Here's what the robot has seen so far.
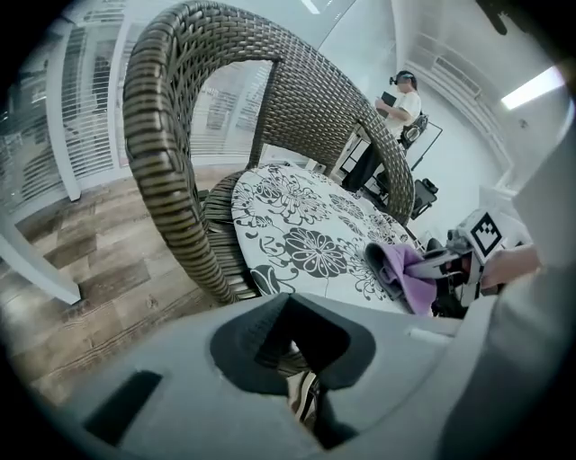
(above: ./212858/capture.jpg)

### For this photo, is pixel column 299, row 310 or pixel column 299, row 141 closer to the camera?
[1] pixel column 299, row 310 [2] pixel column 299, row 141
1

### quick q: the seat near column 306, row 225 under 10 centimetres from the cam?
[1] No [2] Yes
1

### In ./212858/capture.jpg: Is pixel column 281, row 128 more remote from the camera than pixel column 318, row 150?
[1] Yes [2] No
2

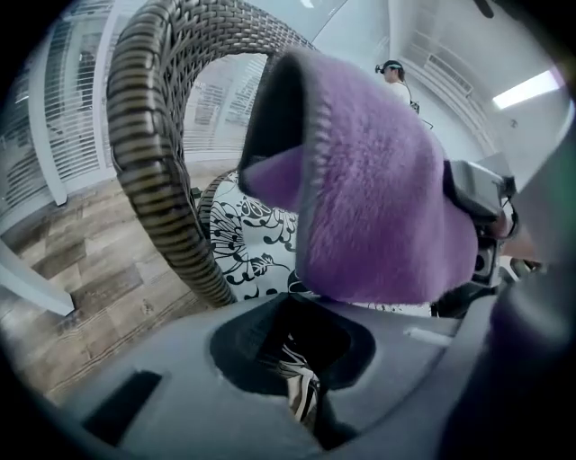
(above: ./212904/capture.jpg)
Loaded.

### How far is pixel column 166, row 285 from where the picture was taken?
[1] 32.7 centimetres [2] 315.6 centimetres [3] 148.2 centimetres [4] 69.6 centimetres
1

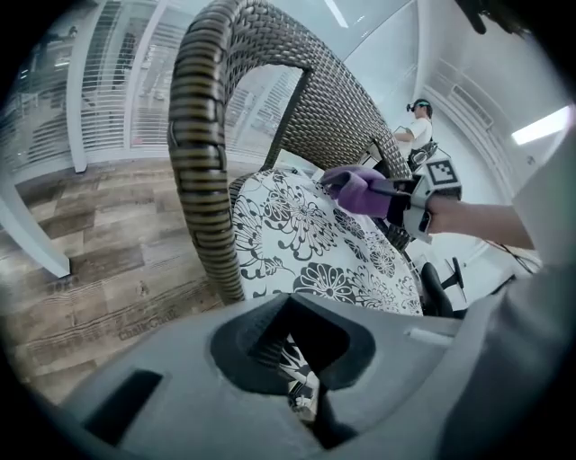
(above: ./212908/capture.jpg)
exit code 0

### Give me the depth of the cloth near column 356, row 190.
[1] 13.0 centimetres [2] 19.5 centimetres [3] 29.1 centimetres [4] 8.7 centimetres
3

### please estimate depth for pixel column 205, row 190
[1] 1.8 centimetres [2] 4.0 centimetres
2

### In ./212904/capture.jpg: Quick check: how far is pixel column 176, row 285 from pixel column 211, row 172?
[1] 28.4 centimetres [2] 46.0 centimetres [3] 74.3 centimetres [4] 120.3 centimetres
3

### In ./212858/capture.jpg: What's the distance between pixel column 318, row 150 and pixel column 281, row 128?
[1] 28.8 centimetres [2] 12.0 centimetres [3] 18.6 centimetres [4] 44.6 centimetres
2

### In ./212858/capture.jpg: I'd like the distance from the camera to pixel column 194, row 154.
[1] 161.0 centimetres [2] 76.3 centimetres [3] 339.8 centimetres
2

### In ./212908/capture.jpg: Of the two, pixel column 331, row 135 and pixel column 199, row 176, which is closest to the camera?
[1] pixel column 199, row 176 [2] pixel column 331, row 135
1

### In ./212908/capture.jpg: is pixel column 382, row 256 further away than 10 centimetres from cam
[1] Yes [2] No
1

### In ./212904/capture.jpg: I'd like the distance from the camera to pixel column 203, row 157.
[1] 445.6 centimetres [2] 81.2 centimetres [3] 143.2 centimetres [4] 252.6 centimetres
2

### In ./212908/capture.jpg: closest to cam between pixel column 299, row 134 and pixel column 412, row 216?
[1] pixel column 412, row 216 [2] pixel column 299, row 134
1

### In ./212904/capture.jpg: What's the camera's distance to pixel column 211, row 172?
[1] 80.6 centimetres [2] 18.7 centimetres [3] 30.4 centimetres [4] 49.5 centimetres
1

